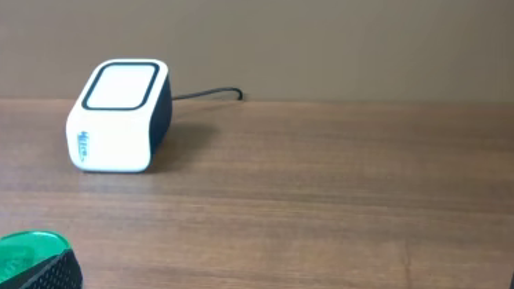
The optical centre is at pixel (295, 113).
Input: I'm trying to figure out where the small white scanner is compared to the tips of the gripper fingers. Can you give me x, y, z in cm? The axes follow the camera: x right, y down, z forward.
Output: (-18.2, -3.4, 37.1)
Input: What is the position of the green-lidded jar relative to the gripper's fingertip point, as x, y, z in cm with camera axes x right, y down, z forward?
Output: (-15.6, 4.3, 15.6)
